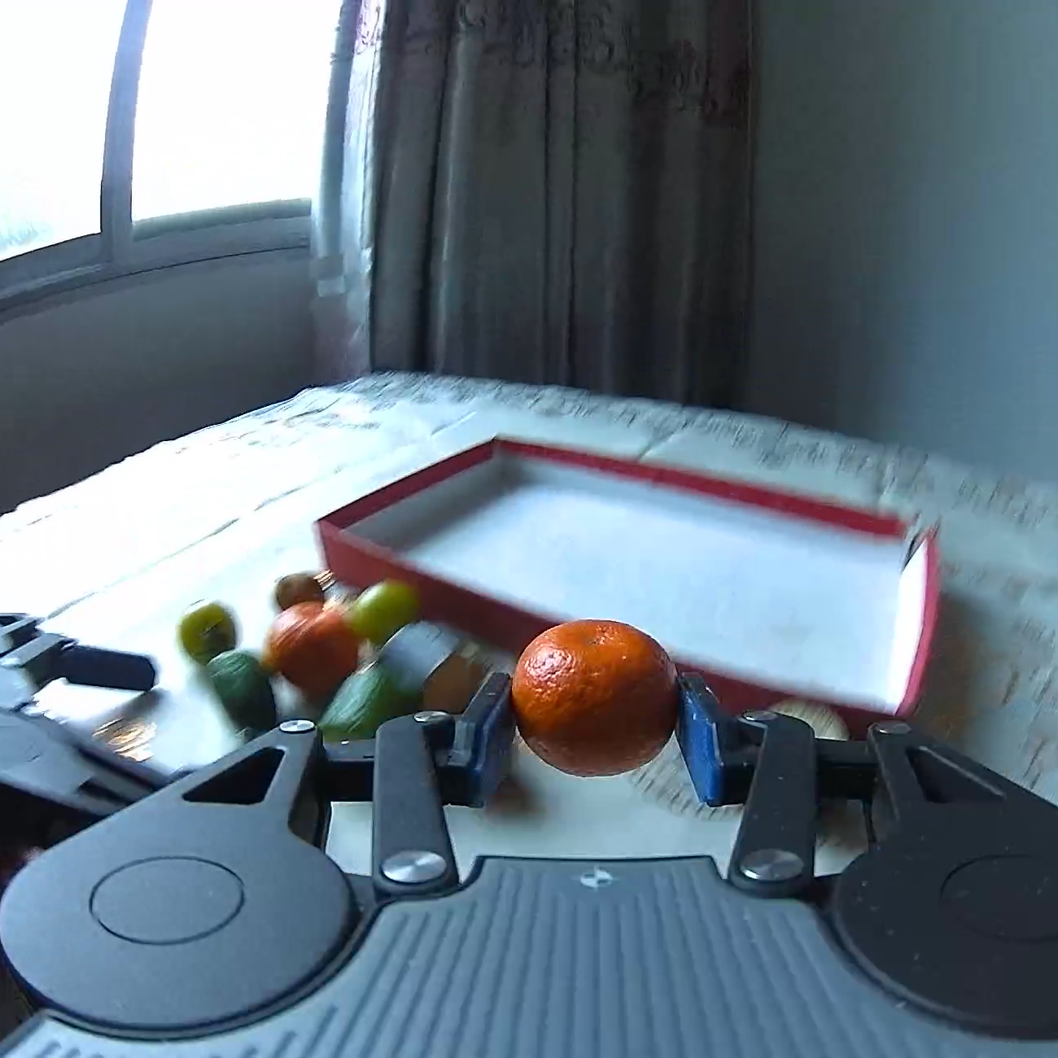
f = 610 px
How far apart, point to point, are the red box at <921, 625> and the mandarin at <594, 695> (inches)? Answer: 8.4 in.
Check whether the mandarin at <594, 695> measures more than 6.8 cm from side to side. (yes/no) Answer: No.
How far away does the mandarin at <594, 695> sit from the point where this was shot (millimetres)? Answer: 117 mm.
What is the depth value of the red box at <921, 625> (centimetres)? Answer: 26.2 cm.
